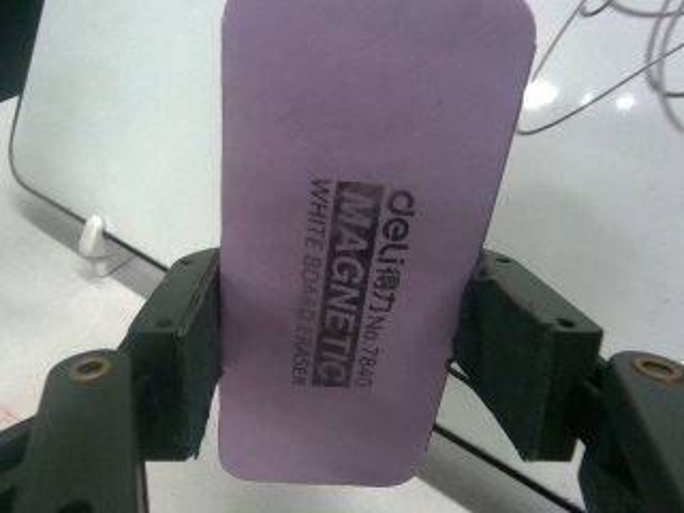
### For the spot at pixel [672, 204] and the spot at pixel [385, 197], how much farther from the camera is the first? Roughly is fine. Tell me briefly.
Something like 2 inches.

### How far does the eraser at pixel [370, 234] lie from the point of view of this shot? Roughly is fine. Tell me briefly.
Maybe 3 inches.

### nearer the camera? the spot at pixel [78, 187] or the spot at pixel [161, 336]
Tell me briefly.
It's the spot at pixel [161, 336].

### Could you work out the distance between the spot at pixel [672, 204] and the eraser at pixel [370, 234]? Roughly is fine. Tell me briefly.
~4 inches

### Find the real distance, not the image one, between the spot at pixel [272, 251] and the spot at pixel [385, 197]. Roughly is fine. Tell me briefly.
About 1 inch.

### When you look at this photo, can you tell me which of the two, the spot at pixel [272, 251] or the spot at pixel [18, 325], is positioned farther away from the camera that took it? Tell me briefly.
The spot at pixel [18, 325] is further.

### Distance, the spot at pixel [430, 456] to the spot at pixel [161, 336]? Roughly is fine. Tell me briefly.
roughly 6 inches

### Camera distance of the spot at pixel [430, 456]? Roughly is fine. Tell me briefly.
Around 7 inches.

